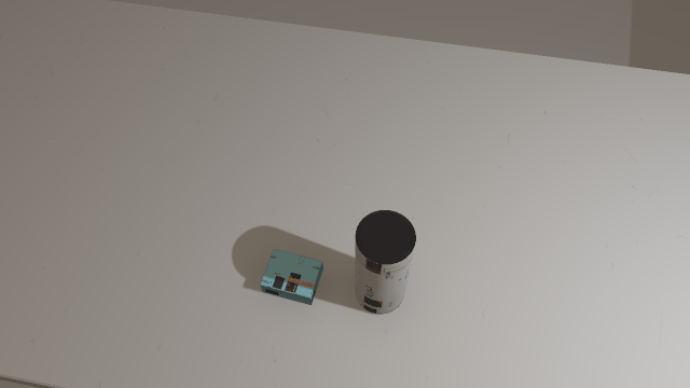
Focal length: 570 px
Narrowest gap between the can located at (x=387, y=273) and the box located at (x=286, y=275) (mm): 39
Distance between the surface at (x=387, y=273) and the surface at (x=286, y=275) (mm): 138
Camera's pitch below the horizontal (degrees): 59
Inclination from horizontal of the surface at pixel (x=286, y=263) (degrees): 0
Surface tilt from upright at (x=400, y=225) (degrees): 89
